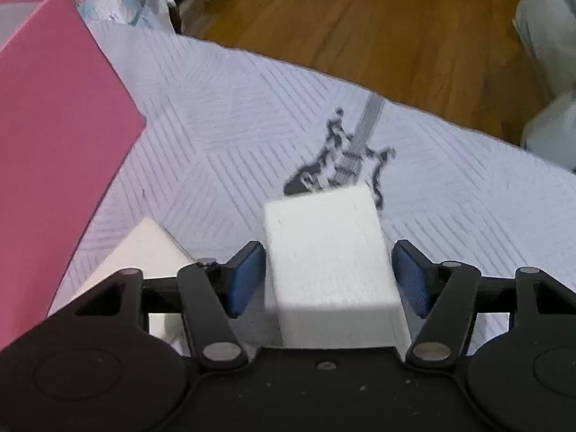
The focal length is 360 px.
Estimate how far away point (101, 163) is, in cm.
17.3
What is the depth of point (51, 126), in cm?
13.0
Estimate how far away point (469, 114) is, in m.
1.11
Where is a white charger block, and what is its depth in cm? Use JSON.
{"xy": [334, 285], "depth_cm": 12.2}
